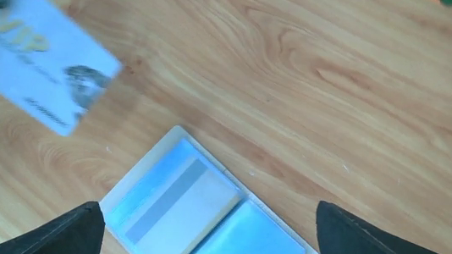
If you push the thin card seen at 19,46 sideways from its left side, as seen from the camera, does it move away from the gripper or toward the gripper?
toward the gripper
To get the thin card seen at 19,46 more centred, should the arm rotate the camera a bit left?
yes
